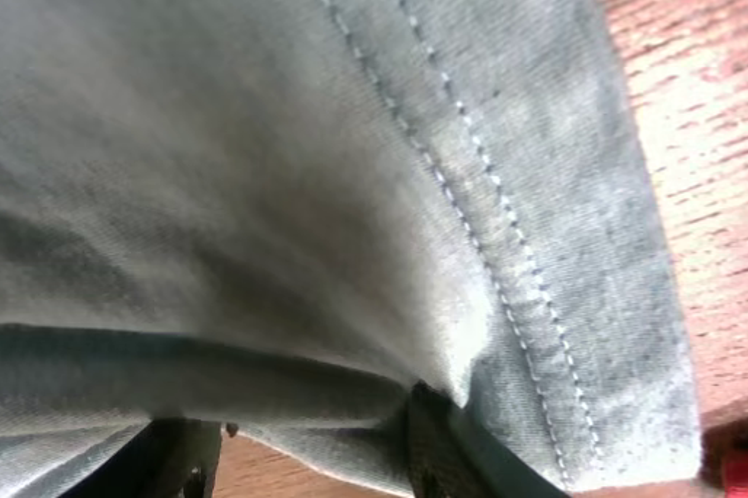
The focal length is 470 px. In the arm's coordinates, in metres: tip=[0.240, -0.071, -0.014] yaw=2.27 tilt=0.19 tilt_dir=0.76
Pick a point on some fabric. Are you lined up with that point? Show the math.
Fabric: at (253, 197)
Spot straight below the gripper: (312, 408)
Offset right in the image: about -0.008 m
Offset up in the image: about 0.048 m
Image right, in the arm's axes = (cos(yaw), sin(yaw)) = (cos(2.27), sin(2.27)) = (-0.644, 0.765)
Image up, in the arm's axes = (-sin(yaw), cos(yaw)) = (-0.765, -0.644)
Move = offset right * image right + offset up * image up = -0.008 * (-0.644, 0.765) + 0.048 * (-0.765, -0.644) = (-0.032, -0.037) m
Goal = tip + move = (0.240, -0.071) + (-0.032, -0.037) = (0.208, -0.108) m
Distance to move = sqrt((-0.032)^2 + (-0.037)^2) = 0.049 m
Lined up (within 0.02 m)? 0.049 >= 0.02, so no
